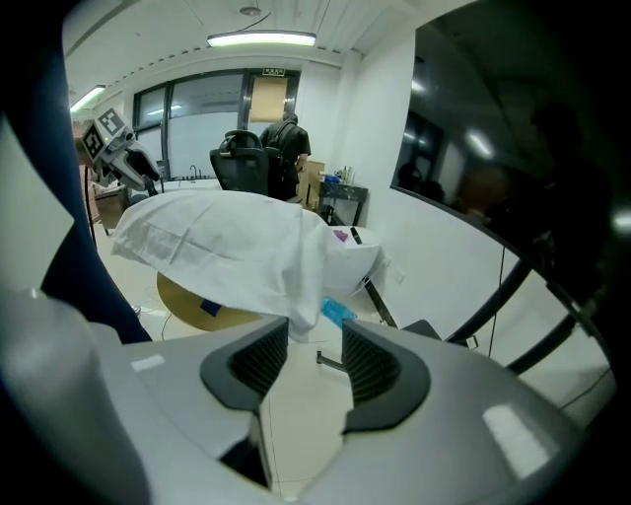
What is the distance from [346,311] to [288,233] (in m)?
0.983

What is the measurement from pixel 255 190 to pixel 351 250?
30.98 inches

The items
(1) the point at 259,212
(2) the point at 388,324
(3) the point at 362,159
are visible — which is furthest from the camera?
(3) the point at 362,159

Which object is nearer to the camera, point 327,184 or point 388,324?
point 388,324

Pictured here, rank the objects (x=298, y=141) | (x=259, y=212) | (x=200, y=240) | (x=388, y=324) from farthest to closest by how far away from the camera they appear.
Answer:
(x=298, y=141)
(x=388, y=324)
(x=259, y=212)
(x=200, y=240)

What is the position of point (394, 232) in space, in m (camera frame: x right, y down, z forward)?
(0.600, -0.121, 1.066)

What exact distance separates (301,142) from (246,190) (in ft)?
2.456

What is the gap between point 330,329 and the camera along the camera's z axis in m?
1.009

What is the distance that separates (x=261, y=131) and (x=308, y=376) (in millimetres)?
3295

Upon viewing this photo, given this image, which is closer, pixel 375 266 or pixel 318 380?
pixel 318 380

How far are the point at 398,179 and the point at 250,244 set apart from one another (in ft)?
1.690

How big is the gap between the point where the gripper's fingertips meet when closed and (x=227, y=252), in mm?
210

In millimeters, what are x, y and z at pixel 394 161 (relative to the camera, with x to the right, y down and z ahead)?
(627, -696, 1019)

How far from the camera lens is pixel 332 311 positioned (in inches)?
42.95

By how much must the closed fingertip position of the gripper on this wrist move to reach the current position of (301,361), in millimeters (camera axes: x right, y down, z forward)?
(-88, 646, 679)

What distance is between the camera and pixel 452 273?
617 mm

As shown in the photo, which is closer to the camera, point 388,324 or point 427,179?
point 427,179

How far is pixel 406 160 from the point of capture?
0.414m

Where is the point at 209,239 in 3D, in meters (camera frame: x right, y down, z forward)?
(-0.201, -0.016, 0.245)

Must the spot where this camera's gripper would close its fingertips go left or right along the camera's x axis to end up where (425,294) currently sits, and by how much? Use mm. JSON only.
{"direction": "right", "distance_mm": 670}

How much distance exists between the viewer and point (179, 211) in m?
0.267

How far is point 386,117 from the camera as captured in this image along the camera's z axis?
102.6 cm

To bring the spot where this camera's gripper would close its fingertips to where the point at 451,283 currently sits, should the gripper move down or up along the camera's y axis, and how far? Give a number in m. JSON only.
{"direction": "down", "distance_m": 0.134}

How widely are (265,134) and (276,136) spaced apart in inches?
5.82

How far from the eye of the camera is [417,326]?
0.432m

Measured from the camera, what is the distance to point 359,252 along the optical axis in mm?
1105

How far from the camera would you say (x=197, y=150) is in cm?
205.1
